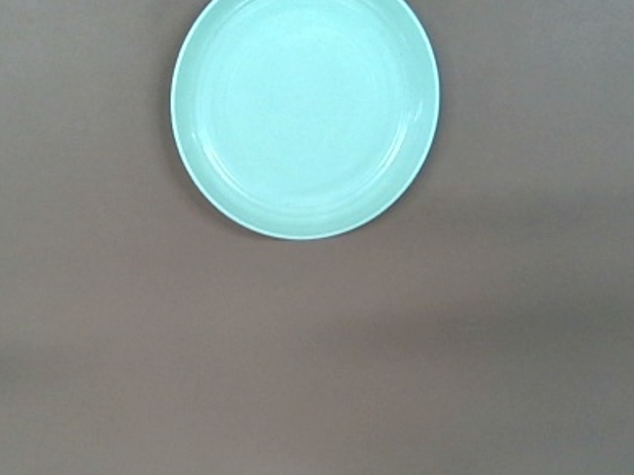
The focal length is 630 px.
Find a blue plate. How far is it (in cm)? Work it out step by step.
Location: (306, 77)
Endpoints: (171, 99), (438, 99)
Size in pixels = 438 - 171 = 267 px
Actual size ≈ 19.7 cm
Depth = focal length * actual size / size in pixels = 630 * 19.7 / 267 = 46.5 cm
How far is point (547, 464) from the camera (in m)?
0.59
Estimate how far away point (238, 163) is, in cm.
49.7
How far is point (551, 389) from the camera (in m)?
0.57
